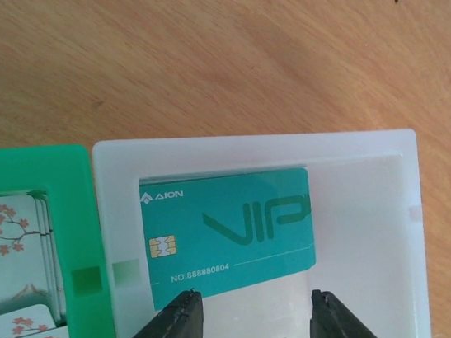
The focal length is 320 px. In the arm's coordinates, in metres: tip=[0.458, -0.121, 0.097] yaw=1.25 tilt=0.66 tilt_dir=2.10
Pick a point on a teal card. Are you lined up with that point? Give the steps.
Teal card: at (221, 234)
Spot straight below the gripper: (198, 271)
Error right in the picture ≈ 0.010 m
Error up in the picture ≈ 0.017 m
Picture right, in the arm's axes = (cos(yaw), sin(yaw)) = (cos(1.25), sin(1.25)) = (0.315, 0.949)
Picture up, in the arm's axes = (-sin(yaw), cos(yaw)) = (-0.949, 0.315)
Move = error right * picture right + error up * picture up = 0.010 * (0.315, 0.949) + 0.017 * (-0.949, 0.315) = (-0.013, 0.015) m
Goal = tip + move = (0.458, -0.121) + (-0.013, 0.015) = (0.445, -0.106) m
Distance to move = sqrt((-0.013)^2 + 0.015^2) = 0.01985 m
Lined up (within 0.02 m)? 0.01985 < 0.02, so yes
